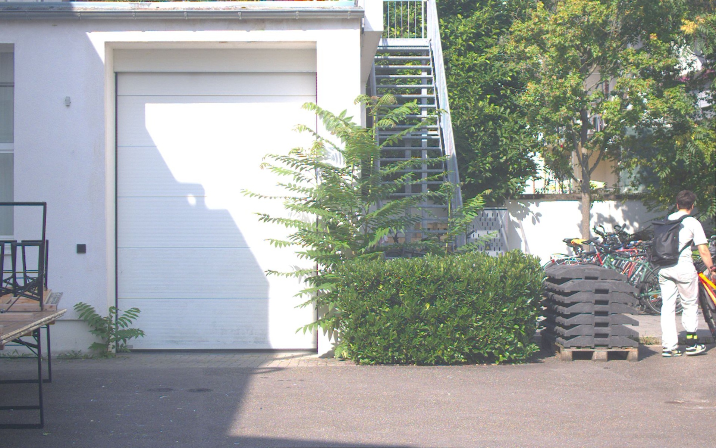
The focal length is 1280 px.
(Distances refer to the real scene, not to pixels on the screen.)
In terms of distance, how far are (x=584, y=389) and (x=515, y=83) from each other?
16.3 m

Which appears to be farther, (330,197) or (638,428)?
(330,197)

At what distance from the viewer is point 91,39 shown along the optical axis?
48.4 ft

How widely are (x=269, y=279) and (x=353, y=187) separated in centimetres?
174

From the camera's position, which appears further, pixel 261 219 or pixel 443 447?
pixel 261 219

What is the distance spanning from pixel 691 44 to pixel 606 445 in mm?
14380

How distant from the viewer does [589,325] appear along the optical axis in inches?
524

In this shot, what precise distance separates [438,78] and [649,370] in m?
10.3

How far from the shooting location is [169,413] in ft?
31.7

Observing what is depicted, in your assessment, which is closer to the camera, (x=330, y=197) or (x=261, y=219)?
(x=330, y=197)

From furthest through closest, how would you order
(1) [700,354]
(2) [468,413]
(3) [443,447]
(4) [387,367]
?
(1) [700,354] > (4) [387,367] > (2) [468,413] > (3) [443,447]

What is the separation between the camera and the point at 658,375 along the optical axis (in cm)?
1256

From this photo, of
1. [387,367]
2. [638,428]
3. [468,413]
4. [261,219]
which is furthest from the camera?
[261,219]

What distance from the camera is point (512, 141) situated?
25736 millimetres

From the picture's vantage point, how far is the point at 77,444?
8351mm

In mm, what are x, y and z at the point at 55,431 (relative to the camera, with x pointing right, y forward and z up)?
(-2077, 8823, -1453)

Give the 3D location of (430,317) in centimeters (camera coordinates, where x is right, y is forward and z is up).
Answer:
(75, 1272, -97)

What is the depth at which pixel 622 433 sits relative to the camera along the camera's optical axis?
9128mm

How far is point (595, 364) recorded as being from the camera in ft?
43.5

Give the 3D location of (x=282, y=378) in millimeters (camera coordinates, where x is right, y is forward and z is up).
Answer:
(-677, 11880, -1469)

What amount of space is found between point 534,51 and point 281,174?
793cm

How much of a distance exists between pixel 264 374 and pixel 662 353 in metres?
4.85

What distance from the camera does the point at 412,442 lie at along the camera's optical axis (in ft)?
28.2
